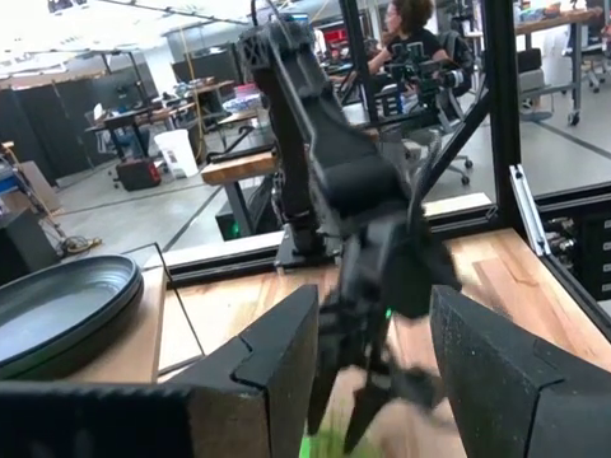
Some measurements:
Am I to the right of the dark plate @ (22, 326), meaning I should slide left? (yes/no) yes
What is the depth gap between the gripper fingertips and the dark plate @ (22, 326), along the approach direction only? 25.0 centimeters
